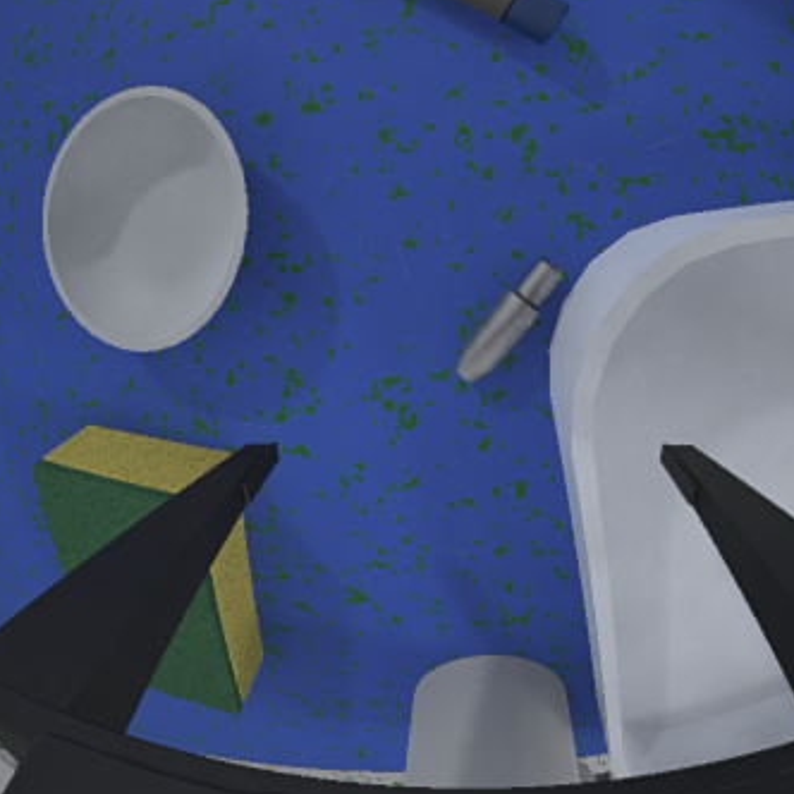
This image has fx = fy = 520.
The fingertips would come level with the plug near 505,321 after a forward move of 30 millimeters.
Straight-line range from the fingertips to the mug near 491,728: 125 millimeters.
The approach-axis offset between the TCP and the bowl near 144,218 is 41 millimeters.
